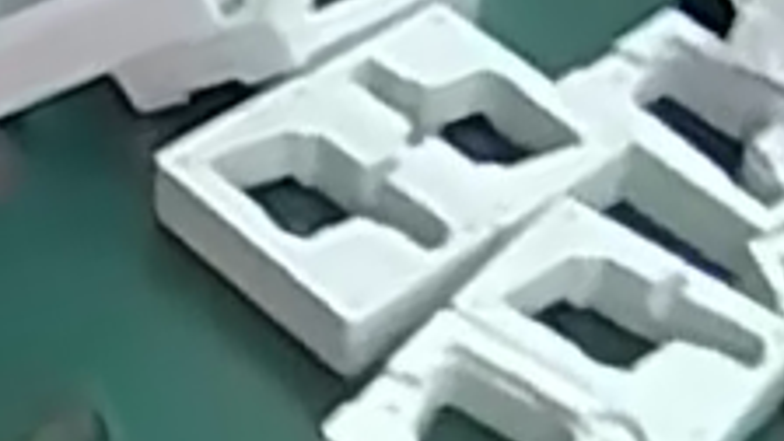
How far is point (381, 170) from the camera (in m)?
0.421
